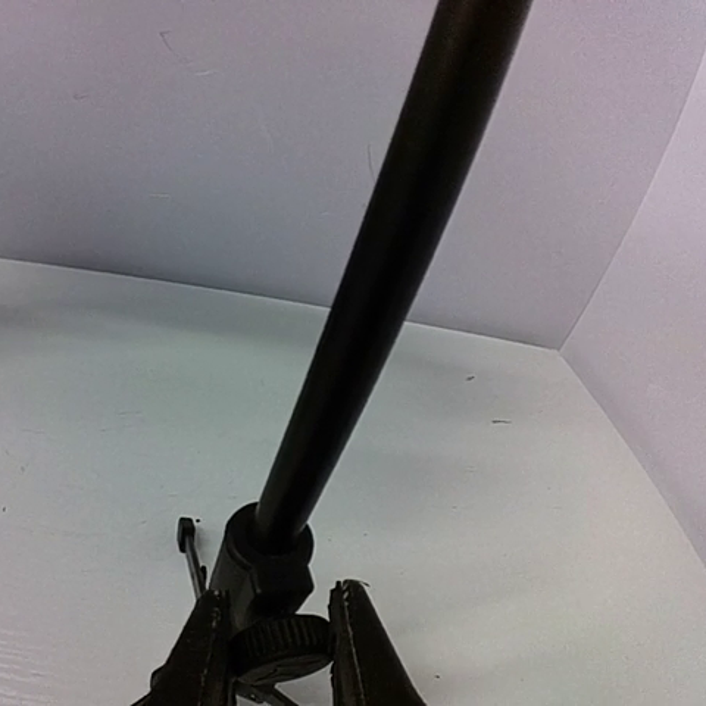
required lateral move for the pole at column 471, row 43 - right
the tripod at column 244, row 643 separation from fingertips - 10mm
